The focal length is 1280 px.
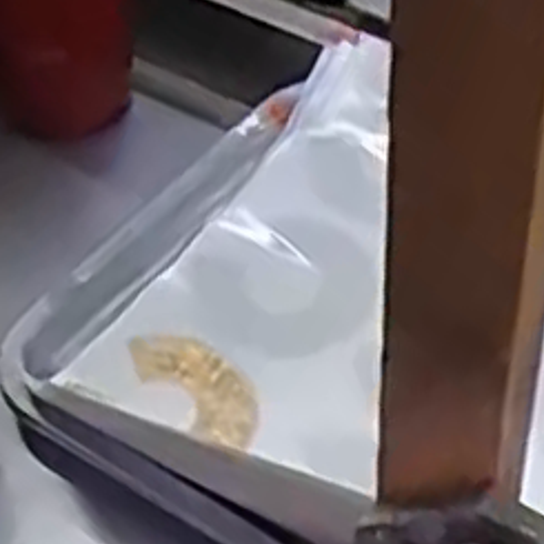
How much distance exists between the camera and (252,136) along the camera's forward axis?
65.1cm

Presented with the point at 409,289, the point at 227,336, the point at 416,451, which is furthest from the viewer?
the point at 227,336

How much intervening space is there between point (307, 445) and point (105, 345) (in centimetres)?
13.2

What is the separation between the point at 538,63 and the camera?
26.8 cm

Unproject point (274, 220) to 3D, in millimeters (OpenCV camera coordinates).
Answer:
(1, -25, 646)

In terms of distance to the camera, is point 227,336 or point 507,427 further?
point 227,336

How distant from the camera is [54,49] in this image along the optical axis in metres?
0.697

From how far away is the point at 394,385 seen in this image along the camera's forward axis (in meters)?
0.367

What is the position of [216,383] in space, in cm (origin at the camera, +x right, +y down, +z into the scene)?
(-2.4, 4.9, 56.5)

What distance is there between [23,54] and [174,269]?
171mm

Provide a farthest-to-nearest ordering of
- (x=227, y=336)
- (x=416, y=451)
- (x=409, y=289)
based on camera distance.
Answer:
1. (x=227, y=336)
2. (x=416, y=451)
3. (x=409, y=289)

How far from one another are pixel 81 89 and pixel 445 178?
44.5 centimetres

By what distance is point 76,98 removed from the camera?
71.4 cm

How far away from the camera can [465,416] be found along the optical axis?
0.353 m

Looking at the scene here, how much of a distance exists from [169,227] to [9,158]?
0.160 m

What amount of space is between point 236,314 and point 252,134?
93 millimetres

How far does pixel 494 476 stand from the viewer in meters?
0.357

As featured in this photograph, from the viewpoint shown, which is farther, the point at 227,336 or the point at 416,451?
the point at 227,336

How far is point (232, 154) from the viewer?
0.643m

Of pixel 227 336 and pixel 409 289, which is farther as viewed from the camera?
pixel 227 336

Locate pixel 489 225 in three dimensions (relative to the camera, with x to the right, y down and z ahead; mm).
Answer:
(51, -11, 300)

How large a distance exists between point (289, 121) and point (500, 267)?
37.6 cm

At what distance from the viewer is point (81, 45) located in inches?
27.41
